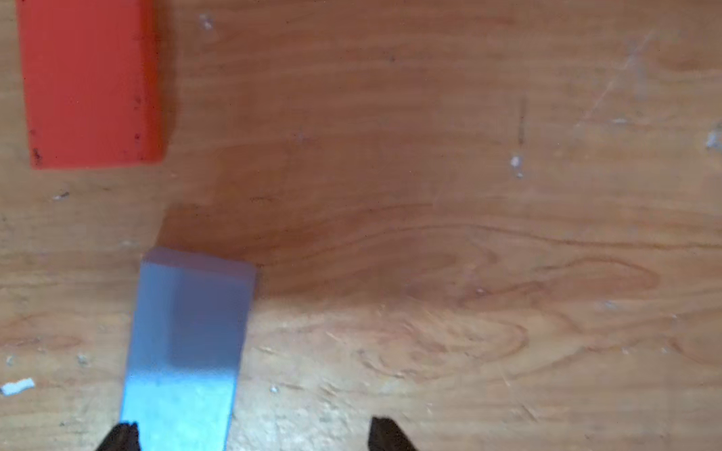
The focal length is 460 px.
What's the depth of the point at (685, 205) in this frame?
0.146 m
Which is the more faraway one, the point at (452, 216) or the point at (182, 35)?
The point at (452, 216)
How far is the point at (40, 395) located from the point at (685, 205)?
0.187 m
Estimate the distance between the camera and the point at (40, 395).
0.120 m
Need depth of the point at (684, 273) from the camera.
0.150 m
